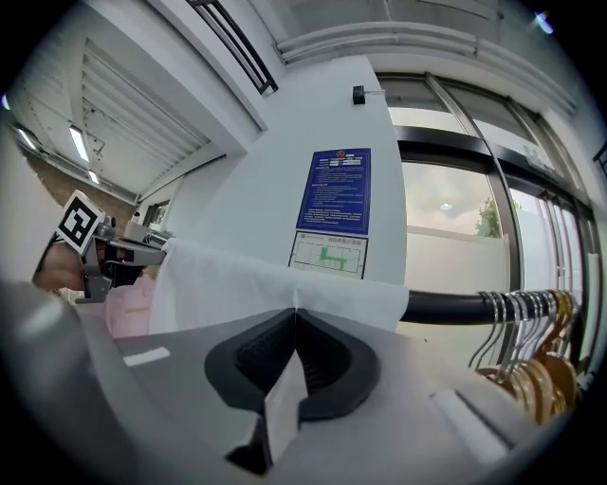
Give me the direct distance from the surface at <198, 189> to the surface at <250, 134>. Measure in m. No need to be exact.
Roughly 0.72 m.
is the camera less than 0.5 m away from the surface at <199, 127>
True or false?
false
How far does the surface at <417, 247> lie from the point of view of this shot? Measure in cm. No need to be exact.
Looks like 70 cm.
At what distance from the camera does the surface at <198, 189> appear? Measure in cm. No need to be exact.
The camera is 119 cm from the surface at <198, 189>.
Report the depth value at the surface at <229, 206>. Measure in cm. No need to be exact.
About 88 cm from the camera.
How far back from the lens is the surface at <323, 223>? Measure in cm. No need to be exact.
Roughly 58 cm from the viewpoint.
